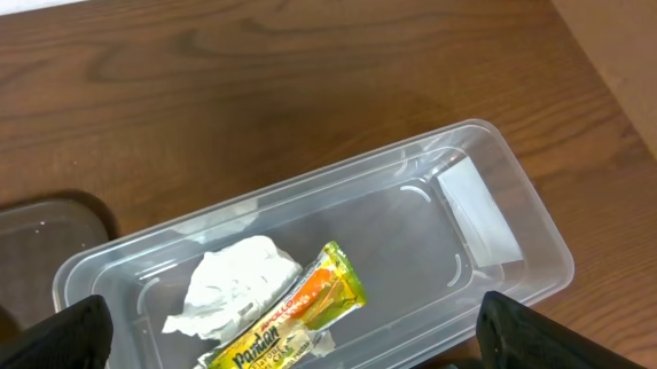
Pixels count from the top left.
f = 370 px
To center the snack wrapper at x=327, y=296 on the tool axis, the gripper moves 3.0 cm to the right and 11.8 cm down.
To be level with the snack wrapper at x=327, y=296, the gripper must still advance 15.1 cm.
